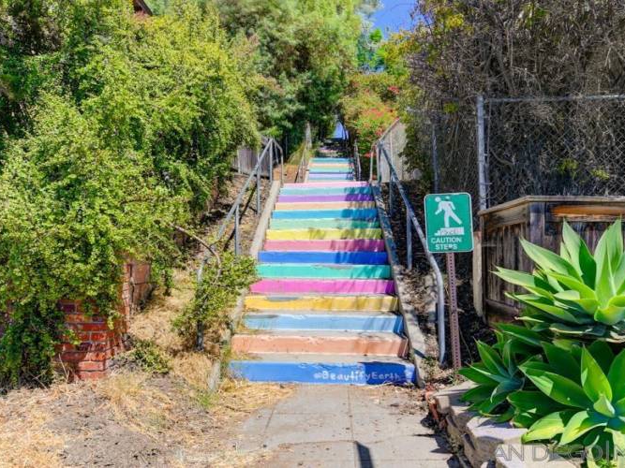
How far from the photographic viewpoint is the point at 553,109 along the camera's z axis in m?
5.55

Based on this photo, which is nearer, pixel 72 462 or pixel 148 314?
pixel 72 462

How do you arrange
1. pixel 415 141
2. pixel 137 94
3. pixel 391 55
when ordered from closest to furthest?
pixel 137 94, pixel 391 55, pixel 415 141

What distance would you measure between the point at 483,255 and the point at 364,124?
35.2ft

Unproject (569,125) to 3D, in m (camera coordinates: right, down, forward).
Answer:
(2.79, -1.18, 5.58)

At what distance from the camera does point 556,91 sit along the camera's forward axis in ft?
18.6

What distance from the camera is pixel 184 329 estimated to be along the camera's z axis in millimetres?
5072

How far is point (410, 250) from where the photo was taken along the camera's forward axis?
22.3ft

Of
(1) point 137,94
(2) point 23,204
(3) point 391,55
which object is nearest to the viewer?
(2) point 23,204

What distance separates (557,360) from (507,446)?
547mm

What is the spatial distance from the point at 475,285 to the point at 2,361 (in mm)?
4699

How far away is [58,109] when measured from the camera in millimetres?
4281

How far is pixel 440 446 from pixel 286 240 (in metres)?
4.74

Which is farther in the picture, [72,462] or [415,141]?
[415,141]

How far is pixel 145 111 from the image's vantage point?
5.35m

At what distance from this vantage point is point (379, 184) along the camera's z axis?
9647 millimetres

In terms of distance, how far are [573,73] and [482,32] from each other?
3.54ft

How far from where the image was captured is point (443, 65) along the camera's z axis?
19.6ft

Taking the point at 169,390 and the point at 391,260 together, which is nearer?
the point at 169,390

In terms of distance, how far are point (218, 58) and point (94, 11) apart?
6.57ft

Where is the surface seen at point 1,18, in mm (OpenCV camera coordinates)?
(-3063, -2126, 4844)

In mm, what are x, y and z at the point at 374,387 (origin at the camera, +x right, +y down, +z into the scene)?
(618, 1547, 5073)

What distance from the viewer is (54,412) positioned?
3.78 m
